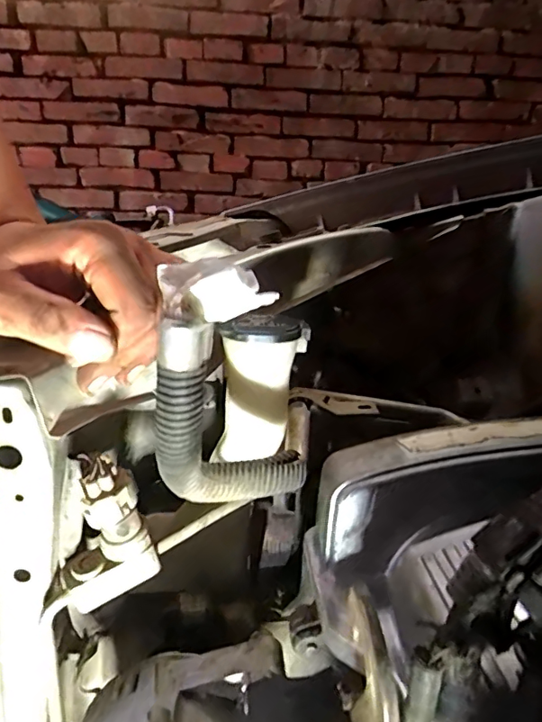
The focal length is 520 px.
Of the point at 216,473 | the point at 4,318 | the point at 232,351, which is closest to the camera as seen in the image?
the point at 4,318

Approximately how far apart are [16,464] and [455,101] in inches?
69.81

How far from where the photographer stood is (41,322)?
23.8 cm

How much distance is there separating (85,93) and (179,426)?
1644 millimetres

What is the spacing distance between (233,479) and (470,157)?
420mm

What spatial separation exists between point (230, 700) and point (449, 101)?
175.1 cm

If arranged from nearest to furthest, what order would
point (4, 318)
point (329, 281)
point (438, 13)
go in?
point (4, 318) < point (329, 281) < point (438, 13)

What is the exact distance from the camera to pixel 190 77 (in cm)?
155.4

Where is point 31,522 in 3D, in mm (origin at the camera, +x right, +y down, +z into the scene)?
(-130, 88, 281)

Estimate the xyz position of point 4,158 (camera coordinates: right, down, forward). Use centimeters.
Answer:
(-16.6, -12.6, 32.4)

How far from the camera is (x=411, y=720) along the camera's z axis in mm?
139

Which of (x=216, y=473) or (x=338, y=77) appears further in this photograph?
(x=338, y=77)

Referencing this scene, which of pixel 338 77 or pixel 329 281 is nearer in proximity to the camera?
pixel 329 281

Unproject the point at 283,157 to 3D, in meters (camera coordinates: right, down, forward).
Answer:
(0.039, -0.654, 1.664)

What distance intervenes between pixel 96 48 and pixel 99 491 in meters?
1.647

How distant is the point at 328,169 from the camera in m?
1.653

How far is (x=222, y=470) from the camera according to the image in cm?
28.2

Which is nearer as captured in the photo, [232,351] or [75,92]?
[232,351]

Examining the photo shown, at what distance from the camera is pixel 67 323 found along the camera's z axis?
0.798 feet

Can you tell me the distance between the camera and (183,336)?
201 mm

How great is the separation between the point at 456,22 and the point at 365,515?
180.1 cm

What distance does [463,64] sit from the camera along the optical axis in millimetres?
1512

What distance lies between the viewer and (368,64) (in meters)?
1.475
